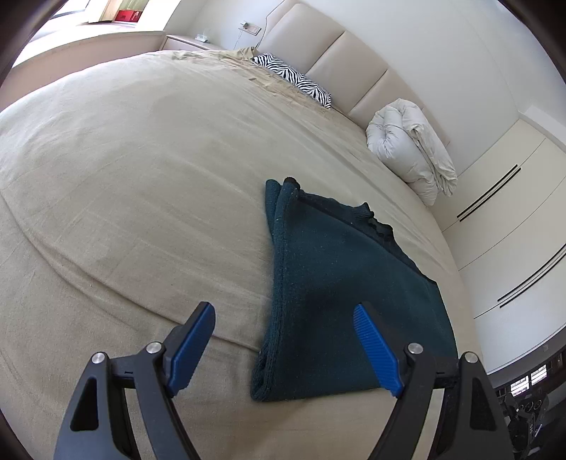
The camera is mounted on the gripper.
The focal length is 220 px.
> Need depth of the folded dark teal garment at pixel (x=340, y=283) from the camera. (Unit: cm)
Around 23 cm.
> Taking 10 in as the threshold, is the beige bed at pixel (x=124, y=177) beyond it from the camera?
No.
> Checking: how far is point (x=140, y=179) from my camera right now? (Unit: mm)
Around 152 mm.
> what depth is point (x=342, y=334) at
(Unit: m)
Around 0.20 m.
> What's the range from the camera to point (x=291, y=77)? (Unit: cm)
Around 109 cm.
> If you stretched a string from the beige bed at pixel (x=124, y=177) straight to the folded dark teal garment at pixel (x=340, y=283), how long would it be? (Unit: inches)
Around 9 in.
